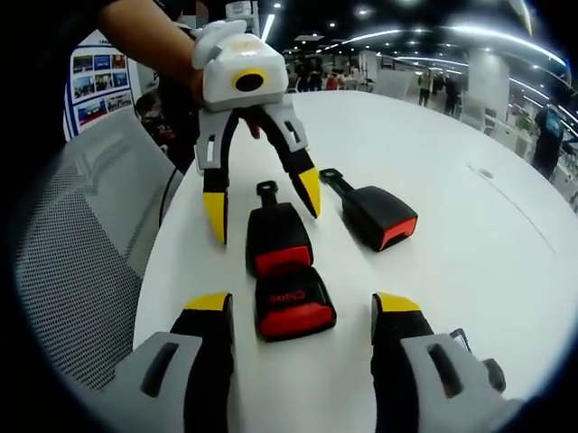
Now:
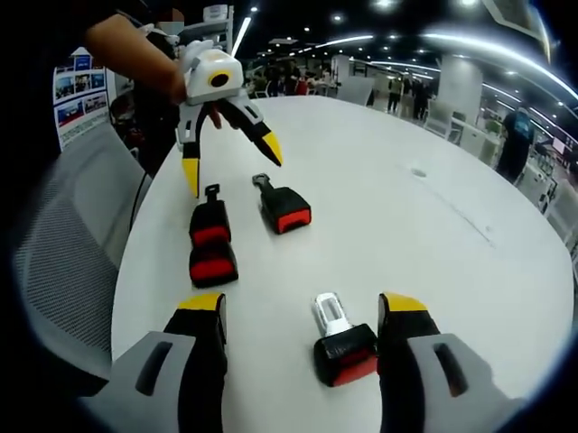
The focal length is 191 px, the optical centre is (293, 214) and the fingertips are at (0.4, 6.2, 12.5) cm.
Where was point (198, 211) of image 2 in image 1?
[253, 217]
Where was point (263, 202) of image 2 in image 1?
[345, 205]
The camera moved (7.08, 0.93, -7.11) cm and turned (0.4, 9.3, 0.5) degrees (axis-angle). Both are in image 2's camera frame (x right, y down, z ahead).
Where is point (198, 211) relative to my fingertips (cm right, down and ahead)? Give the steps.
Same point in image 1: (253, 217)
Lens distortion: too large to triangulate
Depth by eye ~ 24.3 cm
Right of the camera ~ -13.3 cm
Down from the camera ~ -0.4 cm
Offset = (right, down, depth) - fingertips = (-13.3, -0.4, 24.3) - (0.4, 6.2, 12.5) = (-13.7, -6.6, 11.8) cm
Between the fingers? no
